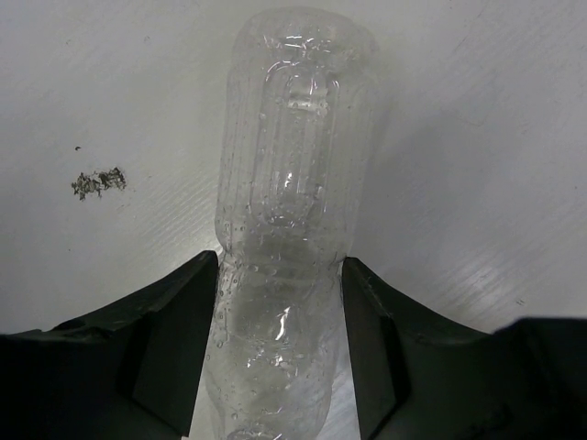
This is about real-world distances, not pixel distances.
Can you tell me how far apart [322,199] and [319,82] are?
0.052m

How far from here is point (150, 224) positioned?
190 mm

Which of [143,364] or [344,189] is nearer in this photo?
[143,364]

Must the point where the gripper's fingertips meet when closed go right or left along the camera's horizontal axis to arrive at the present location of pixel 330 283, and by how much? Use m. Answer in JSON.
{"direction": "right", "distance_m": 0.024}

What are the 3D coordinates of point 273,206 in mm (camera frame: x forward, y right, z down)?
(163, -9, -8)

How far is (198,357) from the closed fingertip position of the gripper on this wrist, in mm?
47

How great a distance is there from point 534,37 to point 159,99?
19.1 centimetres

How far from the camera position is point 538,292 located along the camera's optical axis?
181 mm

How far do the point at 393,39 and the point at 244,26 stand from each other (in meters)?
0.075

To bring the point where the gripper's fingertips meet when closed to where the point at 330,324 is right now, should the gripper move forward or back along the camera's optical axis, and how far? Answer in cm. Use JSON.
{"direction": "forward", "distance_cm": 2.7}

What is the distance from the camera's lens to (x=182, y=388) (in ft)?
0.354

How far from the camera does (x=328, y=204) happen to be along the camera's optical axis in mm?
170

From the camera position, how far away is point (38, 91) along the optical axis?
19.0 cm

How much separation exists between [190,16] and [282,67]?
0.066m

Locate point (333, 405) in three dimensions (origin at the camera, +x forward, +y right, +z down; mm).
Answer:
(188, 21, 96)

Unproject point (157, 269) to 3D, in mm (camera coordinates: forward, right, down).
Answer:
(191, -72, 24)

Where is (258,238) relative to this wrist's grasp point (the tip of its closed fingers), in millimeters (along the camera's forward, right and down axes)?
(15, -10, -10)

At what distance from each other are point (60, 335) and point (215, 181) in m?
0.130

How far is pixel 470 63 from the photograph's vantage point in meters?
0.178

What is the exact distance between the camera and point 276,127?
0.161 m

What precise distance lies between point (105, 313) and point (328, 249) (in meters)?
0.105

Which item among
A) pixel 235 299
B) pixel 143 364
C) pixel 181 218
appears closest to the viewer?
pixel 143 364

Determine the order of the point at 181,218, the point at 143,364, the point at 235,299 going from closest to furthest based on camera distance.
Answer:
1. the point at 143,364
2. the point at 235,299
3. the point at 181,218

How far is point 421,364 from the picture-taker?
6.1 cm

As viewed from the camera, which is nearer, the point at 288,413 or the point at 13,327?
the point at 288,413

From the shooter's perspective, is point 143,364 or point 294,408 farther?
point 294,408

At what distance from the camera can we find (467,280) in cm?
18.3
